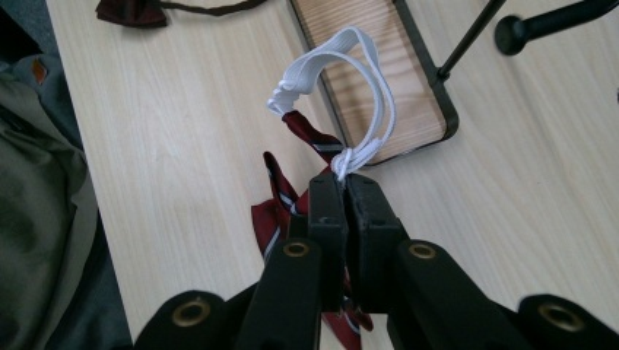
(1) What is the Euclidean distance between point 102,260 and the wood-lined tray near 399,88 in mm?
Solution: 379
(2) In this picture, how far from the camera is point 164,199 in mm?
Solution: 291
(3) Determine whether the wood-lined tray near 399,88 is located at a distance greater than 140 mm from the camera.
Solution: Yes.
